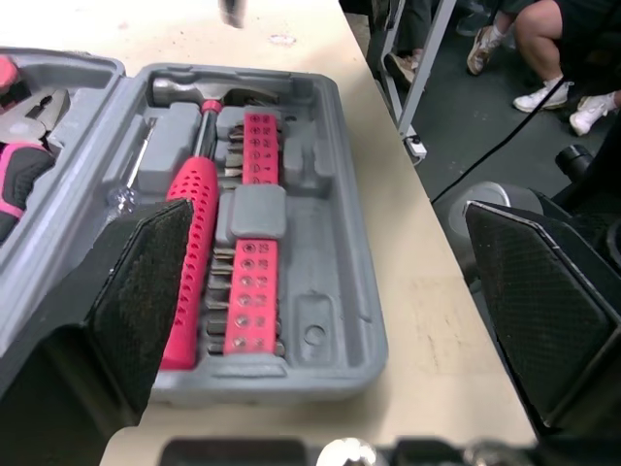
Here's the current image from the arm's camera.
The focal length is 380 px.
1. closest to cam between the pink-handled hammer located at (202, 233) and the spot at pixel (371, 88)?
the pink-handled hammer located at (202, 233)
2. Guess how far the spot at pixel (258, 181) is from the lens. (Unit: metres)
0.180 m
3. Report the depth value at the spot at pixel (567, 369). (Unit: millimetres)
62 mm
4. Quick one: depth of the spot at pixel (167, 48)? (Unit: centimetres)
30.1 cm
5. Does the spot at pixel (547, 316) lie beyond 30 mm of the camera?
yes
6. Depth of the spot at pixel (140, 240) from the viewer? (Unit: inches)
2.7 in
